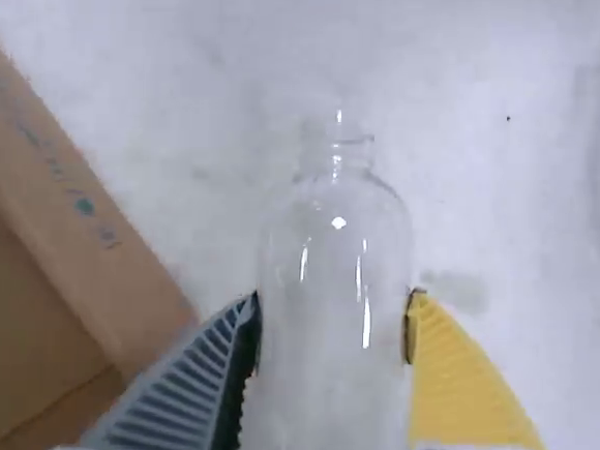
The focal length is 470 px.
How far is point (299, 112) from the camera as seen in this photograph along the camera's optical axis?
165 mm

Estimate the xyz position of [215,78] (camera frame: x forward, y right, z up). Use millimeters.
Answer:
(163, -29, 51)

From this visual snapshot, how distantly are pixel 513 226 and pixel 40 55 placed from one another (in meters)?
0.176

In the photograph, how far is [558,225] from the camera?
17.0cm

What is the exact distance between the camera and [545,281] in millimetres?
171

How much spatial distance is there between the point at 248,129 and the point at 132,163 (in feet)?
0.137

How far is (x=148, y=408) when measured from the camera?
0.315 feet

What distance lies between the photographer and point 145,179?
0.540 feet

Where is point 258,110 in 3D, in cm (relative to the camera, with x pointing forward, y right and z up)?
(16.4, -1.5, 4.0)

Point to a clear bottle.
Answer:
(334,230)

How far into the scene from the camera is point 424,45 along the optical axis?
16.4 centimetres

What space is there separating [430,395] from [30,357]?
138 mm

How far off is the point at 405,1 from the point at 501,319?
11.9 centimetres

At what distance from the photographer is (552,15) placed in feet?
0.538

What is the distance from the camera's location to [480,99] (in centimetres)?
16.6
